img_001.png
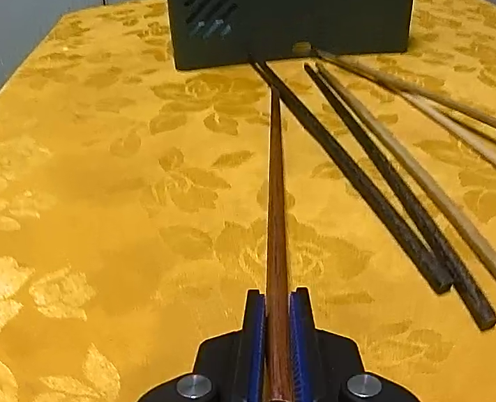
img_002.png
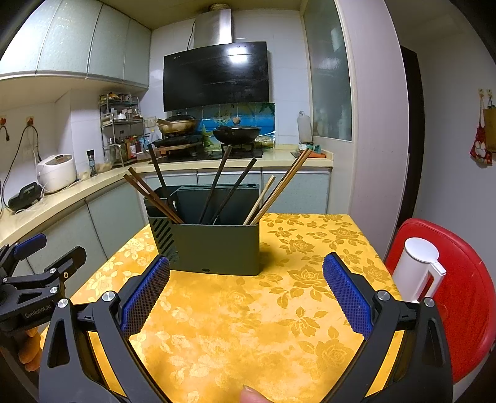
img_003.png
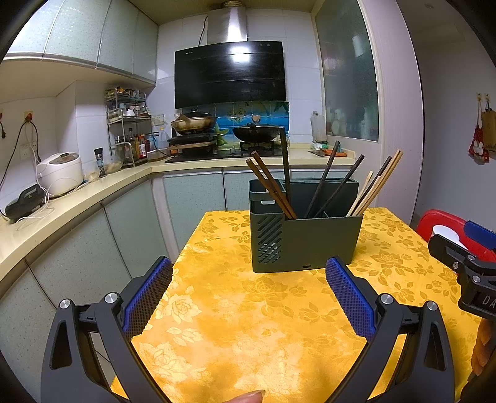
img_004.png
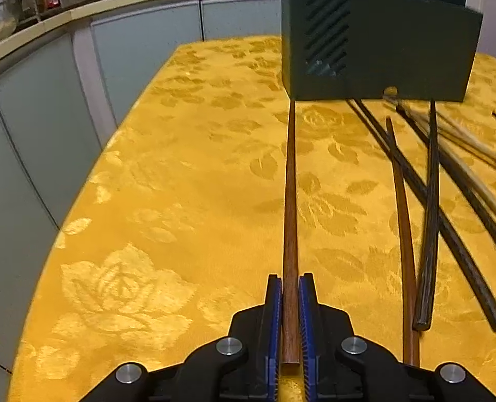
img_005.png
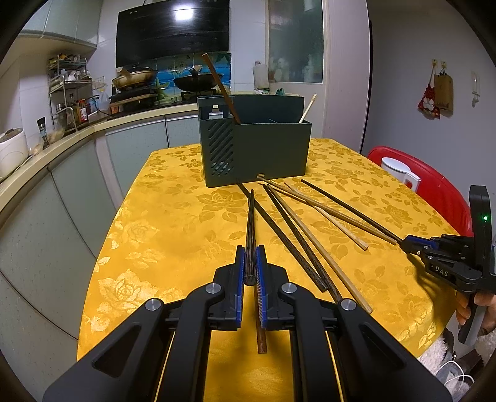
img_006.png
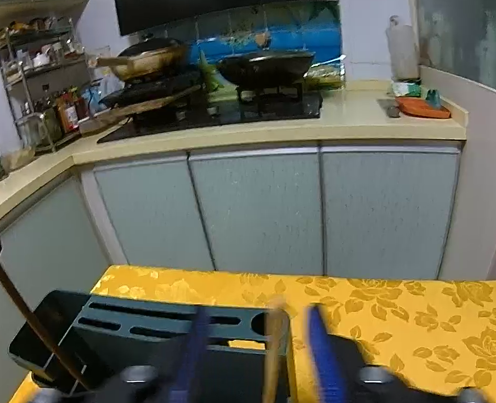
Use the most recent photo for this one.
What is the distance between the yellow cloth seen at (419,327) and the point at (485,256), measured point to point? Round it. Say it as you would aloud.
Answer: Forty-one centimetres.
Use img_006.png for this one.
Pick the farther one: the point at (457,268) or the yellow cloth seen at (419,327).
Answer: The point at (457,268).
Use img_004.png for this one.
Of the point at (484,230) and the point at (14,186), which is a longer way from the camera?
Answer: The point at (14,186).
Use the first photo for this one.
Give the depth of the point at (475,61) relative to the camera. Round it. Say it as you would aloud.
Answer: Thirty-five centimetres.
